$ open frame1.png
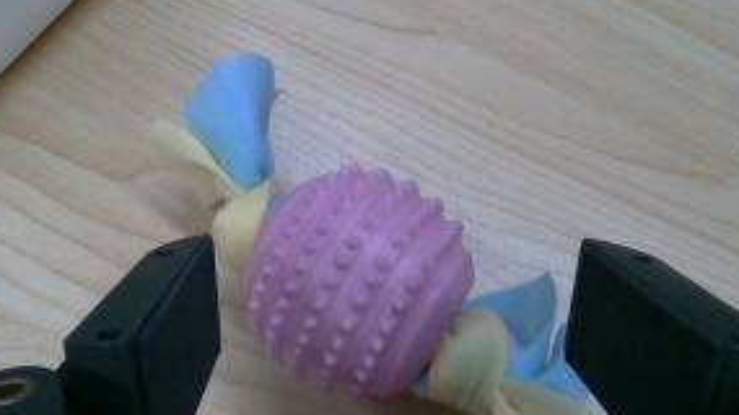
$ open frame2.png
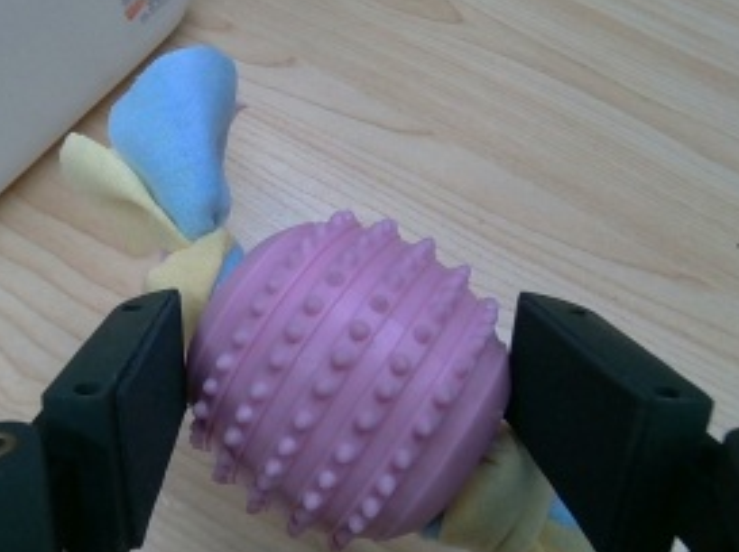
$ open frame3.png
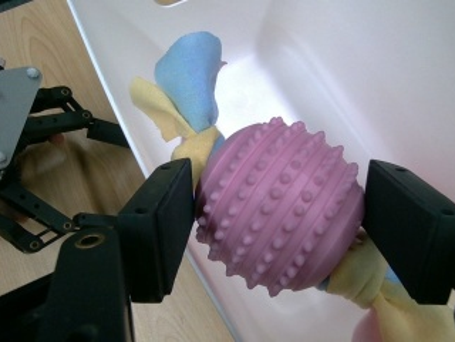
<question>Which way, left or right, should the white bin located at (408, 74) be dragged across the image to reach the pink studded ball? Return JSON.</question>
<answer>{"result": "left"}</answer>
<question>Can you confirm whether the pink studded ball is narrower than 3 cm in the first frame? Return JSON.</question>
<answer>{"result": false}</answer>
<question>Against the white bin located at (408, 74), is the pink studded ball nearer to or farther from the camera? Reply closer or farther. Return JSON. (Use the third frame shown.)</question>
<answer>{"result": "closer"}</answer>
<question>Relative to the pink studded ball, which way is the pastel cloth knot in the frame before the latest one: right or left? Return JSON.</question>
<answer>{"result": "left"}</answer>
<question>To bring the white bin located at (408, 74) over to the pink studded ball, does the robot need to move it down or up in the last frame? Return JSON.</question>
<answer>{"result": "down"}</answer>
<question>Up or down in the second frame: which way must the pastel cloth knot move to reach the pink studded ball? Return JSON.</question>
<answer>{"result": "down"}</answer>
